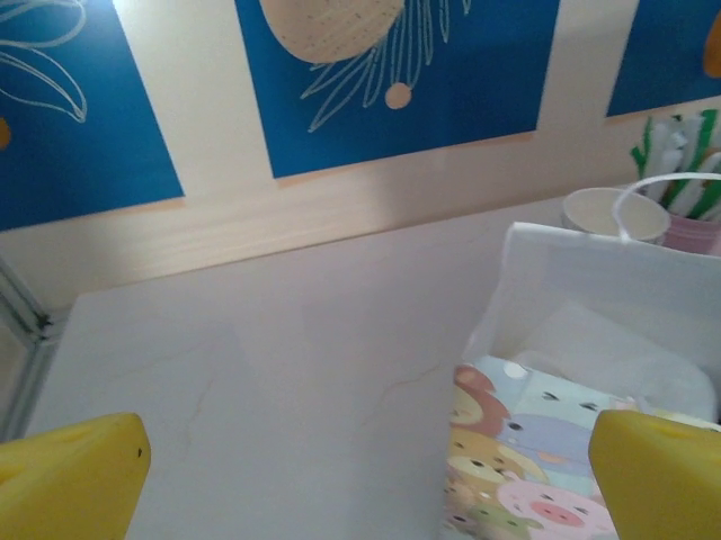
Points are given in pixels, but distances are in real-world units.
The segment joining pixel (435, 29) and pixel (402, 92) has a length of 86mm.
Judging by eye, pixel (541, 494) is 239mm from the camera.
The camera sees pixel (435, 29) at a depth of 563mm.
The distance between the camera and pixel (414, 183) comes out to 697mm.
